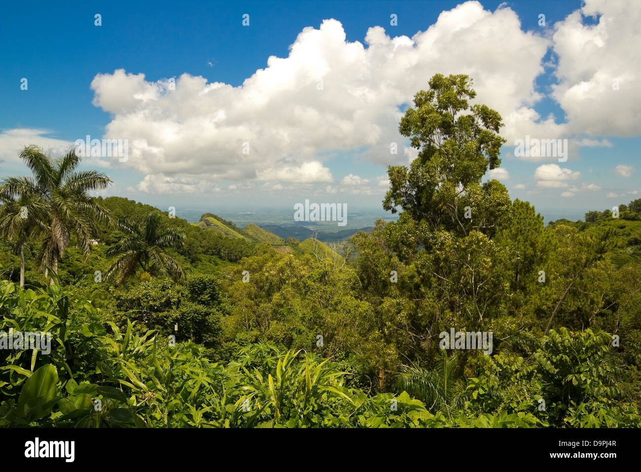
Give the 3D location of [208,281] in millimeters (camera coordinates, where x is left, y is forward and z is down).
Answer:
(6092, 18438, 2461)

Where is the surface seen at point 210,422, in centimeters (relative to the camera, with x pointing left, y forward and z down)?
(47, 144, 80)

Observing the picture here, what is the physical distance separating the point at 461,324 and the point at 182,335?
45.5ft

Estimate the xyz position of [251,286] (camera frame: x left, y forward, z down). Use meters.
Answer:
(4.91, 24.11, 3.57)

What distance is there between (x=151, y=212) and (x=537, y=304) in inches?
742

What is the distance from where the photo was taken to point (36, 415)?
972 mm

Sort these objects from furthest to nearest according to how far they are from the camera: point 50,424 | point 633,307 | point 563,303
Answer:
point 633,307 → point 563,303 → point 50,424

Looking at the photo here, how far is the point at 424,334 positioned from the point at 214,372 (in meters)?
8.72

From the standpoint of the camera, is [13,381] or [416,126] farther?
[416,126]

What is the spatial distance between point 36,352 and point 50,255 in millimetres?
17699

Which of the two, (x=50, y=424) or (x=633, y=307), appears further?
(x=633, y=307)

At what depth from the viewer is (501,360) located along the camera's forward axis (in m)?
3.52

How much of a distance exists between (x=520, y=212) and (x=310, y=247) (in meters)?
42.5

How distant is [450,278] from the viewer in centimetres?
898

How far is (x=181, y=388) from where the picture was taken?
166 centimetres

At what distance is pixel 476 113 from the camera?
10.8 meters

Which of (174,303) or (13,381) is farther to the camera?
(174,303)

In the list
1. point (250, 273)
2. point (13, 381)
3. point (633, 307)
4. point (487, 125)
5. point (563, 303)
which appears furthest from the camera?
point (250, 273)

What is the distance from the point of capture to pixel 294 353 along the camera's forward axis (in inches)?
80.2

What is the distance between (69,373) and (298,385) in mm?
1027

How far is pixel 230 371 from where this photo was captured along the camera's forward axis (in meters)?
2.21

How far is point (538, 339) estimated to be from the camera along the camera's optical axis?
126 inches

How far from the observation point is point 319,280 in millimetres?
20188
